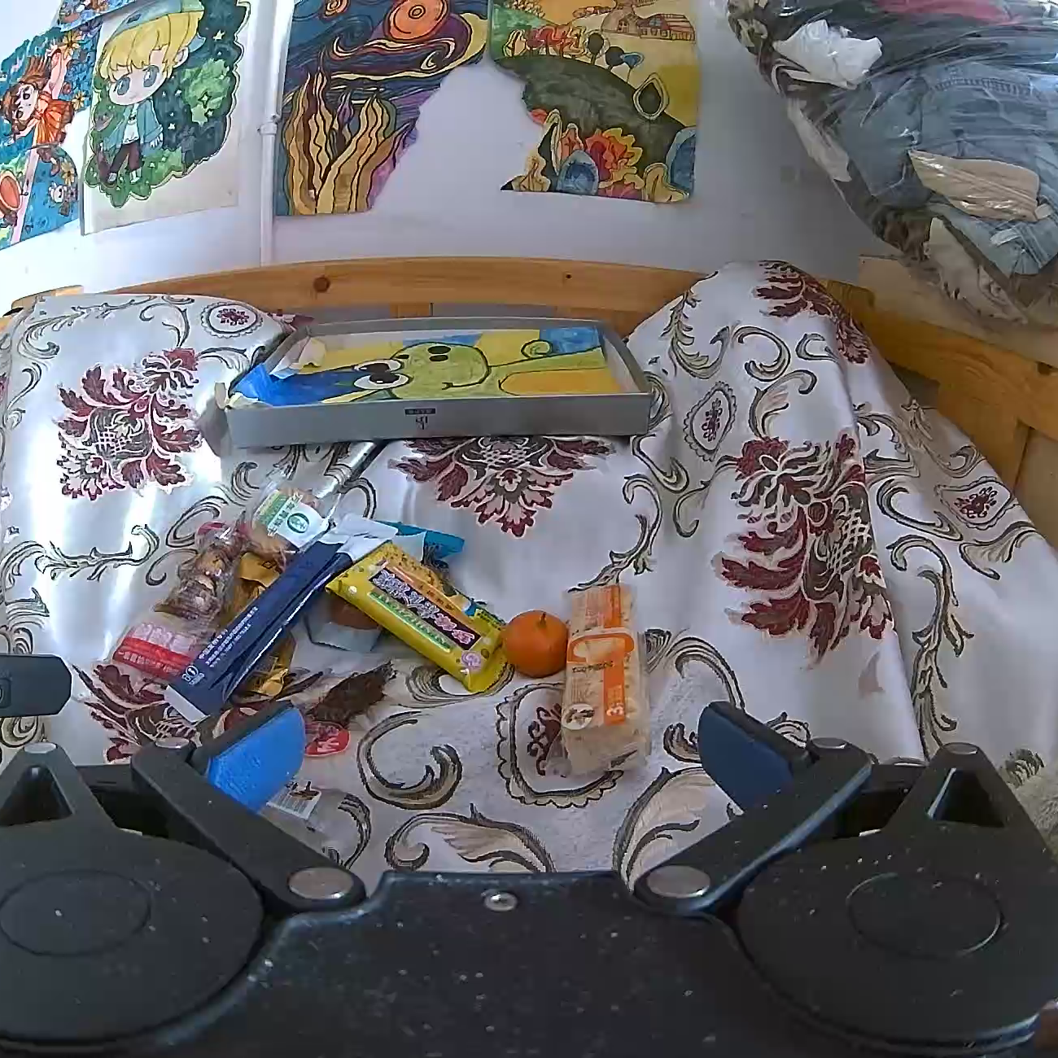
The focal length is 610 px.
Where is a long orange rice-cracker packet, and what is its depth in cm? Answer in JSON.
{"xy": [605, 696], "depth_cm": 24.7}
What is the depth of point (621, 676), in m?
0.26
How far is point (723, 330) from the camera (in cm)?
49.6
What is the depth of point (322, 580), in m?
0.34
